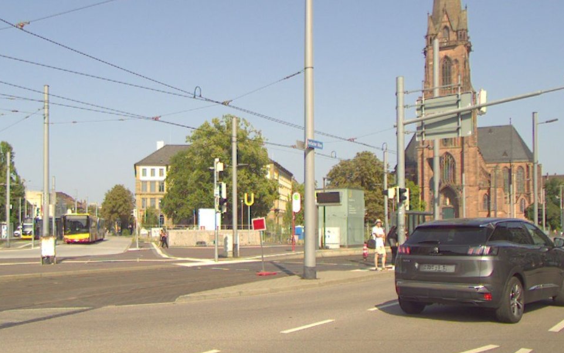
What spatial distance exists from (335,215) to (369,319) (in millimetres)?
33212

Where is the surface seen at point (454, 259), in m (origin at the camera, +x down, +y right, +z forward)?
(1.17, 2.46, 8.89)

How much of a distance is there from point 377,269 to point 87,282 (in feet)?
33.0

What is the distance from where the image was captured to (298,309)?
11.0m

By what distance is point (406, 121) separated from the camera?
2290 centimetres

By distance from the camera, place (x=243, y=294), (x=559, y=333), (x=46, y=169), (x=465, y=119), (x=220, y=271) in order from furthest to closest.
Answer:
(x=46, y=169)
(x=465, y=119)
(x=220, y=271)
(x=243, y=294)
(x=559, y=333)

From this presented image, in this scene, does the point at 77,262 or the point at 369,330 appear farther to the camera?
the point at 77,262

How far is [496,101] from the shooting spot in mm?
21295

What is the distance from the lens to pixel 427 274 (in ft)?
29.8

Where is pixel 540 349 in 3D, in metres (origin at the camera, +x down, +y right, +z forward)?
(2.06, 3.14, 7.60)

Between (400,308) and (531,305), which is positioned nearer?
(400,308)

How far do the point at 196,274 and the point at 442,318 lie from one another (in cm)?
1081

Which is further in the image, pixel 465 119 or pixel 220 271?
pixel 465 119

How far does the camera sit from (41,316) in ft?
32.9

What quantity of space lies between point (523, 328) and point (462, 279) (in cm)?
125

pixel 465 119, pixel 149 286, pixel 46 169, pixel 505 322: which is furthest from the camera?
pixel 46 169

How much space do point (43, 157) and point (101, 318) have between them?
663 inches

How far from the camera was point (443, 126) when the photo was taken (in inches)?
882

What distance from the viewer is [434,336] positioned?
8437 millimetres

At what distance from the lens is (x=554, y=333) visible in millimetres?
8701

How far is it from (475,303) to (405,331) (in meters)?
1.03

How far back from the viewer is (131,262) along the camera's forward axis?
76.5ft

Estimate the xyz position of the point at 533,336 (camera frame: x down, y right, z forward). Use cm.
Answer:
(213, 340, 847)
